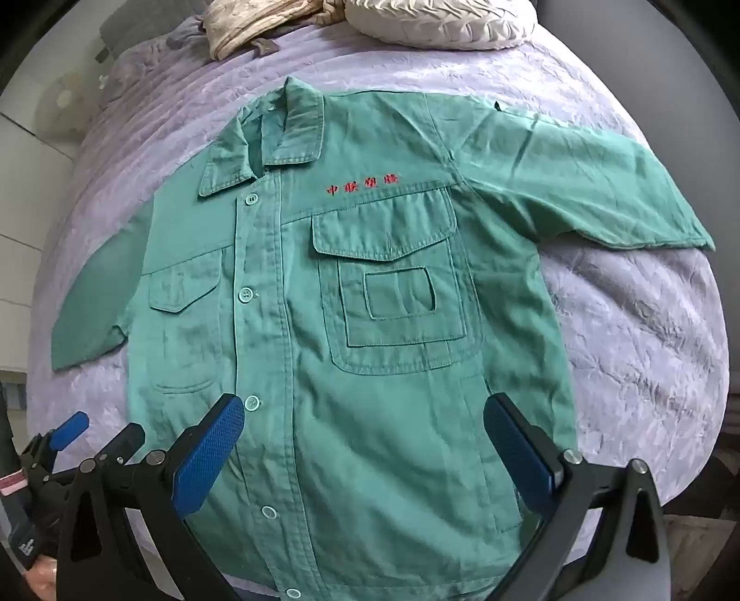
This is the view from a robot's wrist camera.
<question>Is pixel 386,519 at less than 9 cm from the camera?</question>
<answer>nope</answer>
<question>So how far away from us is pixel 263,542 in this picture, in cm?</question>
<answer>about 19.5 cm</answer>
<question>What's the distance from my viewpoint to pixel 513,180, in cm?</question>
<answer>about 23.3 cm</answer>
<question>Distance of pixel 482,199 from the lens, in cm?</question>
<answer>about 23.5 cm</answer>
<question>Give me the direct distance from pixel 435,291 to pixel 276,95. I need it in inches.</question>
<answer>about 13.9 in</answer>
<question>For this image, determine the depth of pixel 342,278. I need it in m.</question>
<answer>about 0.261 m</answer>
